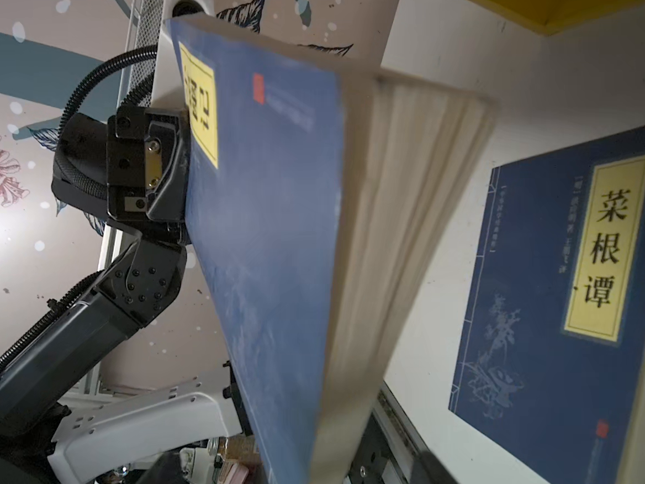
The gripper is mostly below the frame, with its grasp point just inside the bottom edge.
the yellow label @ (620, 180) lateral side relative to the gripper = right
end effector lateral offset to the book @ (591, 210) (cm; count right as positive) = +17.2
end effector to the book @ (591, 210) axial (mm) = 138
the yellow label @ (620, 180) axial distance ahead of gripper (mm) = 133
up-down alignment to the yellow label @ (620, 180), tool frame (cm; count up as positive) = +3.1
